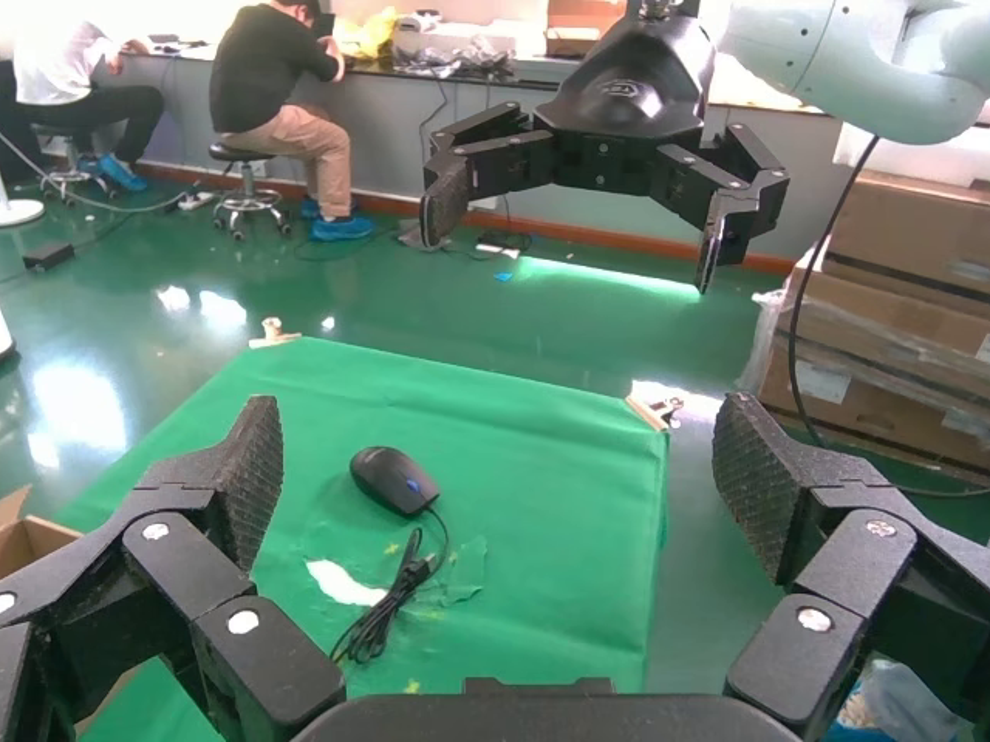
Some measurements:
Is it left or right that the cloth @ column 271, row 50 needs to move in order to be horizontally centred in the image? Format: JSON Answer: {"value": "right"}
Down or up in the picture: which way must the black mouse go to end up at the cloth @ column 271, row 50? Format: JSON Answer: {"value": "up"}
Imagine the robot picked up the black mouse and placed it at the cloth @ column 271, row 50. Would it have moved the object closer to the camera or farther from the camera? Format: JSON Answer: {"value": "farther"}
